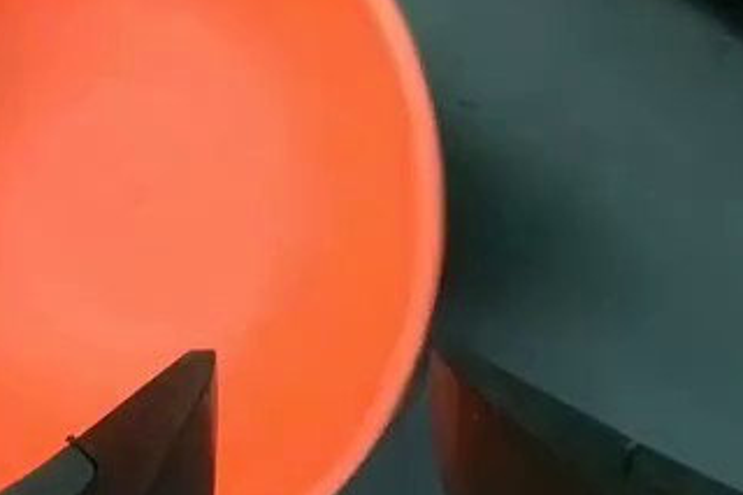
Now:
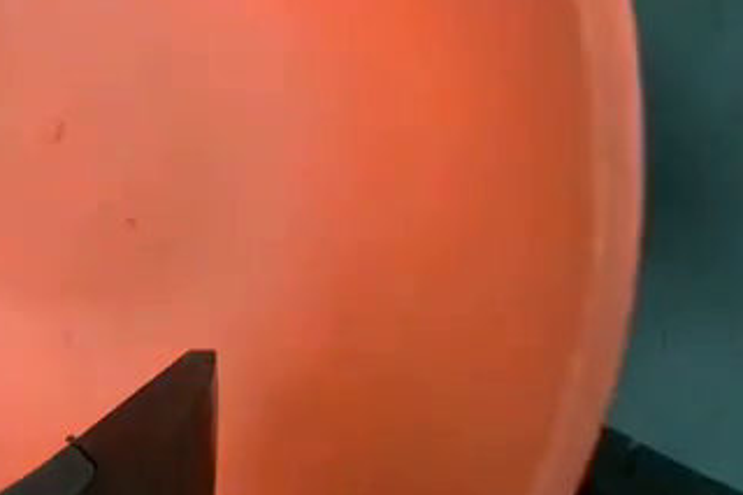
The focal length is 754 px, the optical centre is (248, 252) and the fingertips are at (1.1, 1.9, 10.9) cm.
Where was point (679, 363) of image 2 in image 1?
[557, 372]
